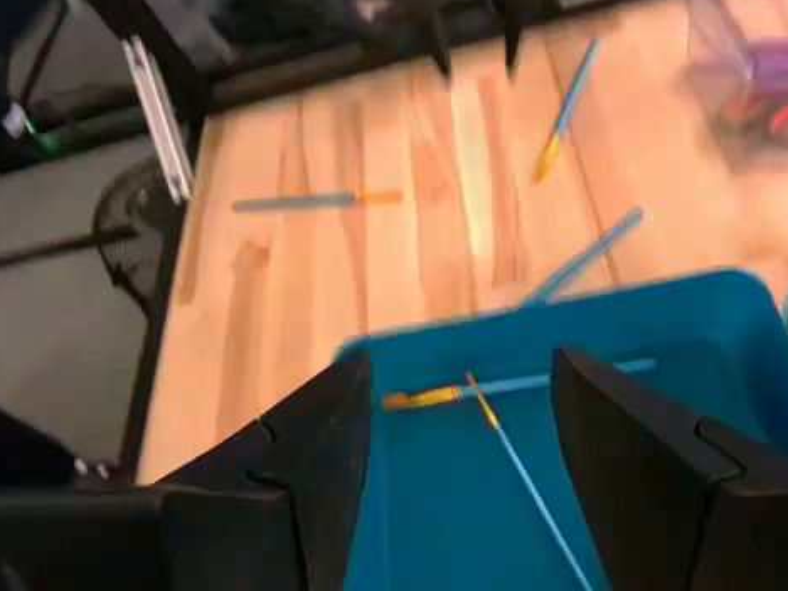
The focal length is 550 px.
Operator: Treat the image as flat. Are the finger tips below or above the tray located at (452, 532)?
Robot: In the image, the finger tips are above the tray located at (452, 532).
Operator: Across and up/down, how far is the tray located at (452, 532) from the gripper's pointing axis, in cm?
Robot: The sideways and vertical offset from the gripper's axis to the tray located at (452, 532) is 0.9 centimetres to the right and 20.8 centimetres down.
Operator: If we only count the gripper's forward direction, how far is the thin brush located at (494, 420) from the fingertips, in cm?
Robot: It's 21.1 centimetres.
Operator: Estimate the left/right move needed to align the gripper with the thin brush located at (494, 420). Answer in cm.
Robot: 3.7 centimetres to the right to line up with the thin brush located at (494, 420).
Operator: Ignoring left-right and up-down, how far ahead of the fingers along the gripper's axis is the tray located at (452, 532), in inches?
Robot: About 6.6 inches, forward only.
